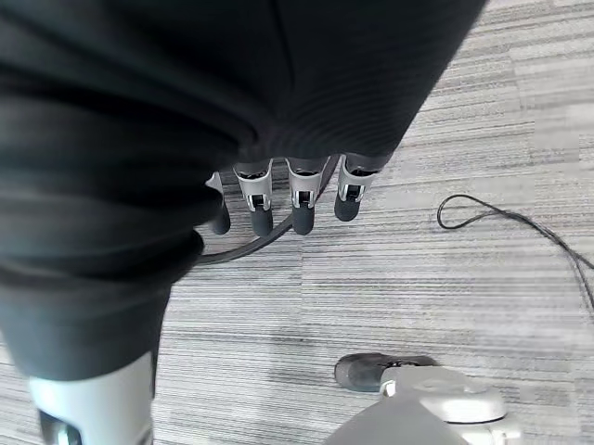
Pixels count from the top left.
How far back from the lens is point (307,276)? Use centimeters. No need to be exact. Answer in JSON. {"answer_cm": 61}
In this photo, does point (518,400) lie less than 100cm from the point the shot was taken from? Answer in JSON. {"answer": true}
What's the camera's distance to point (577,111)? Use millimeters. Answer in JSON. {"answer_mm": 534}
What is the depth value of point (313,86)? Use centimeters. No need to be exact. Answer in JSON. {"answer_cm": 7}
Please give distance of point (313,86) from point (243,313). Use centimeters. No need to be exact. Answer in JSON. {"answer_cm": 60}
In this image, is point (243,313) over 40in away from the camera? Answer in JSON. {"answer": false}
